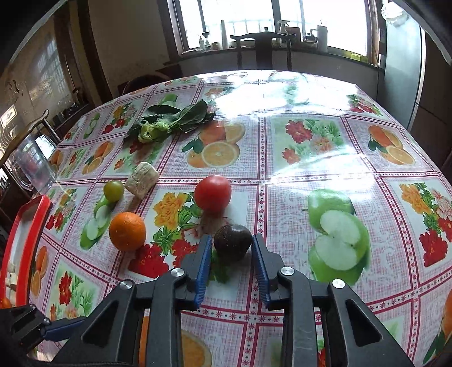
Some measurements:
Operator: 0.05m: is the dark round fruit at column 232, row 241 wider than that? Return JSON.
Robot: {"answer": false}
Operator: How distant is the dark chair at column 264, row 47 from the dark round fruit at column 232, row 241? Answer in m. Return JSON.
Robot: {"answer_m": 1.334}
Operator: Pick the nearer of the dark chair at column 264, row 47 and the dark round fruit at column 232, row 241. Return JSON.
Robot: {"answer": "dark round fruit"}
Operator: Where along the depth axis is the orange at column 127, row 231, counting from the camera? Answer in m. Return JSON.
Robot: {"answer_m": 0.121}
